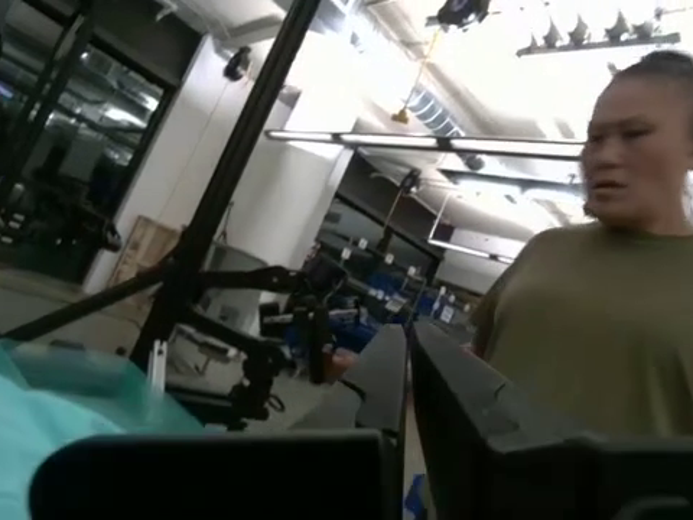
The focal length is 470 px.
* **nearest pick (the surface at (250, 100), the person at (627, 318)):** person at (627, 318)
